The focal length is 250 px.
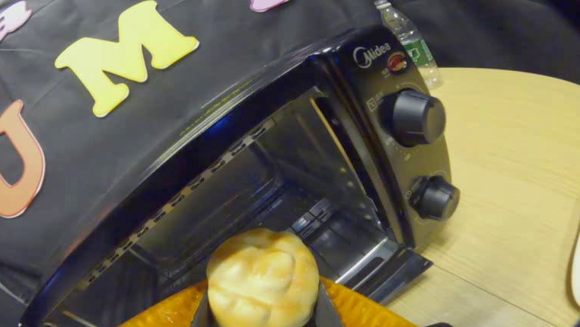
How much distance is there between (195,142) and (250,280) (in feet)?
0.26

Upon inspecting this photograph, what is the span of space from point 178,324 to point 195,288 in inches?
1.57

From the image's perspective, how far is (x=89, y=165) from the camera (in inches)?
17.59

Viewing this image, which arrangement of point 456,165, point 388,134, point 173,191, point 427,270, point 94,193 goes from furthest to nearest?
1. point 94,193
2. point 456,165
3. point 427,270
4. point 388,134
5. point 173,191

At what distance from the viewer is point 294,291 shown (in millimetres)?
105

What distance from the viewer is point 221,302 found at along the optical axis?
9.7 centimetres

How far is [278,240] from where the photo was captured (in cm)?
12.7

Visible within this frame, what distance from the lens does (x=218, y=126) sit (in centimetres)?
9.0

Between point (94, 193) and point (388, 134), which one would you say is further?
point (94, 193)

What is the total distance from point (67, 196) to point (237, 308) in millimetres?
610

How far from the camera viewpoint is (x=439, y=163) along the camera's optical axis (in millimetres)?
160

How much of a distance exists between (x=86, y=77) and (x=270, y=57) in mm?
507

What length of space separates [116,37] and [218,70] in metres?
0.33

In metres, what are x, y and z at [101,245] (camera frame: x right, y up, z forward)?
(-0.079, -0.038, 0.074)

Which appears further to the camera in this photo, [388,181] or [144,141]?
[144,141]

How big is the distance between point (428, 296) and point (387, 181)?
115 mm

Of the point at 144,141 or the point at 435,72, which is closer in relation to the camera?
the point at 435,72

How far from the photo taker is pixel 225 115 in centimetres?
9.1

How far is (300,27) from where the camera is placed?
635 millimetres

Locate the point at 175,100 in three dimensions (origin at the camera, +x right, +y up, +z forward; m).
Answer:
(-0.276, 0.185, 0.538)

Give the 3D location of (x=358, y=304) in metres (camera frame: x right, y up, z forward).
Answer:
(0.036, -0.077, 0.098)

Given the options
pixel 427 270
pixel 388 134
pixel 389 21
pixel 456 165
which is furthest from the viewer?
pixel 389 21

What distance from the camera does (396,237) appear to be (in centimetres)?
17.3
